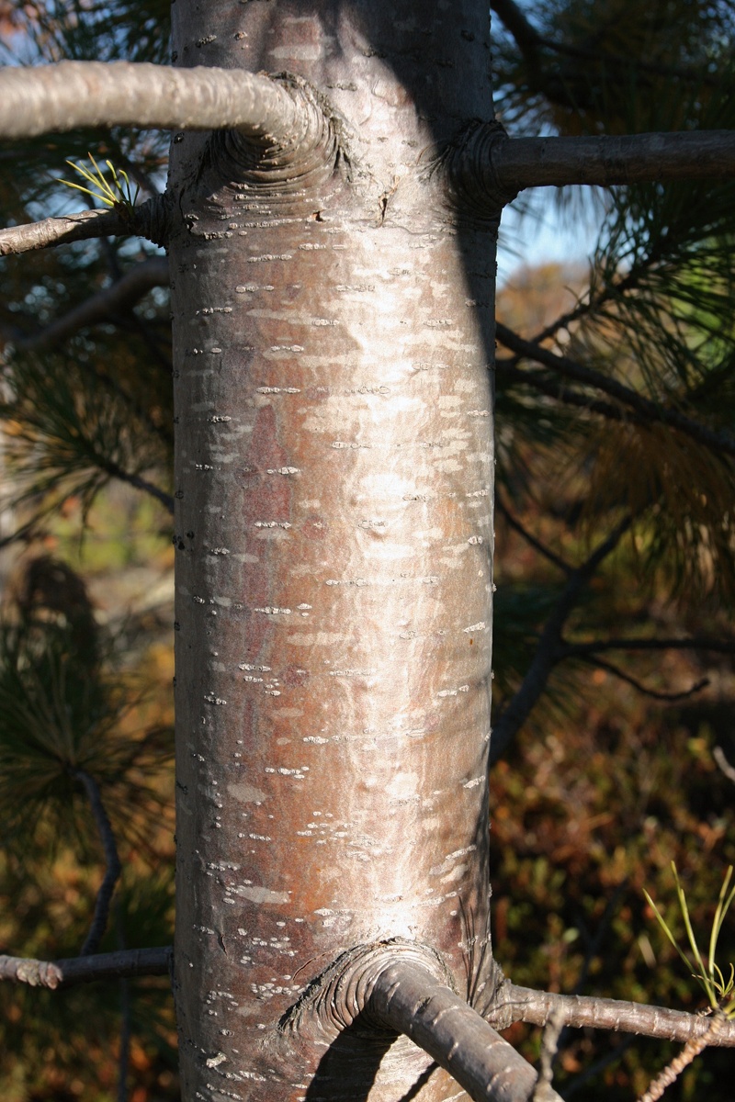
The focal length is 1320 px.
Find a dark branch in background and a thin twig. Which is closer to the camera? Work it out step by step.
Dark branch in background: pixel (550, 646), depth ≈ 82.8 cm
Thin twig: pixel (108, 861), depth ≈ 63.8 cm
Compare the depths: 63.8 < 82.8
Answer: thin twig
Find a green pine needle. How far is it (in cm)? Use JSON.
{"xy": [105, 185], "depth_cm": 51.8}
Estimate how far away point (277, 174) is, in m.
0.468
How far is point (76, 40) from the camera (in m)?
0.796
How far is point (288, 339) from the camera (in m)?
0.474
